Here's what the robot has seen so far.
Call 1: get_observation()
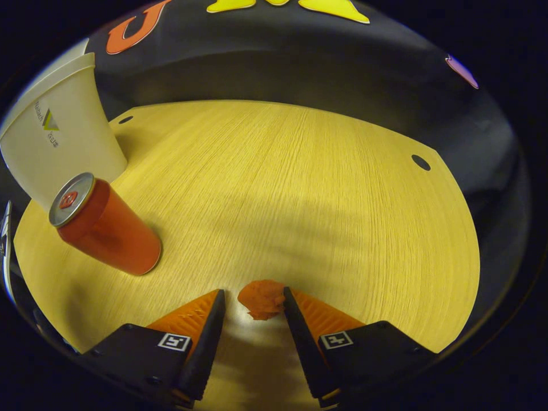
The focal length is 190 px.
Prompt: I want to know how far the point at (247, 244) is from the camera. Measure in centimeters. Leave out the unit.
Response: 16.1

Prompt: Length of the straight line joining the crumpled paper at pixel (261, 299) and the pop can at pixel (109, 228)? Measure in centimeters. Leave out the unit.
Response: 12.2

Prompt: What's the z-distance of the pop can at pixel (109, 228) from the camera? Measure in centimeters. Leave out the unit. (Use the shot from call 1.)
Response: 7.7

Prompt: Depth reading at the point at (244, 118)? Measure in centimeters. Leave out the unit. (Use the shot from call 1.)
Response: 30.0

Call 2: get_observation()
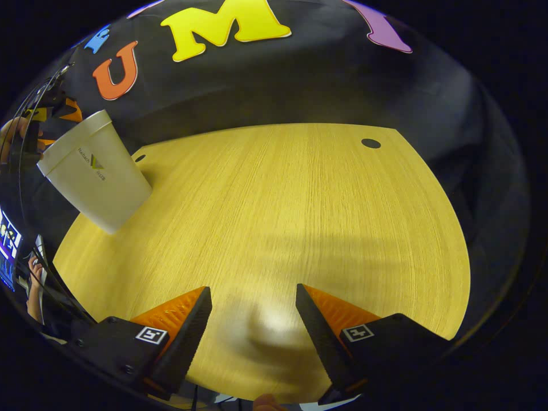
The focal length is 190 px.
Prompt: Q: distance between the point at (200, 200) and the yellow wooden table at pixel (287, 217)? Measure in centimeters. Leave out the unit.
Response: 17.4

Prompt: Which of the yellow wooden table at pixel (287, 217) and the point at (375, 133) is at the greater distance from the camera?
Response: point at (375, 133)

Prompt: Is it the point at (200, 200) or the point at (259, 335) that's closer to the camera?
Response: point at (259, 335)

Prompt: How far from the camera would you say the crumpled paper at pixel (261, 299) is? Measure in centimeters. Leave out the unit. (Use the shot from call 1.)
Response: 12.2

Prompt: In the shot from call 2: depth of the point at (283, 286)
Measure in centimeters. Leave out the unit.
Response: 20.5

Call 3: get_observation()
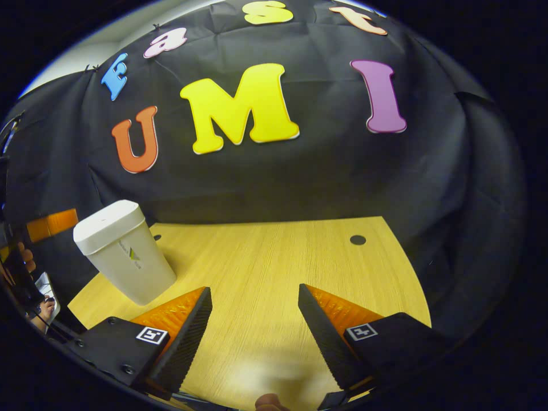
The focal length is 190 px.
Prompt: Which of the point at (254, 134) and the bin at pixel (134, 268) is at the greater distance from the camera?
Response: point at (254, 134)

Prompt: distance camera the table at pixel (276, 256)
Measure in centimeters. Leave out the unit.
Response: 48.9

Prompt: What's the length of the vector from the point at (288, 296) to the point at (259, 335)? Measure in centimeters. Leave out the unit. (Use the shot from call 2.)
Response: 6.9

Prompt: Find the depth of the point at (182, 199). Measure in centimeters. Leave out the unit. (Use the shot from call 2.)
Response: 34.1

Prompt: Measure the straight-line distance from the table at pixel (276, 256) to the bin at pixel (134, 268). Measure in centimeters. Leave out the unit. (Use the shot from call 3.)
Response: 37.7

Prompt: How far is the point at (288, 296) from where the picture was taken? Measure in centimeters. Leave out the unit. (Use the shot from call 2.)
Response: 19.5

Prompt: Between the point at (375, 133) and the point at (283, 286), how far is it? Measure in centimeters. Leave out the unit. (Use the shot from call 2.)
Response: 47.4

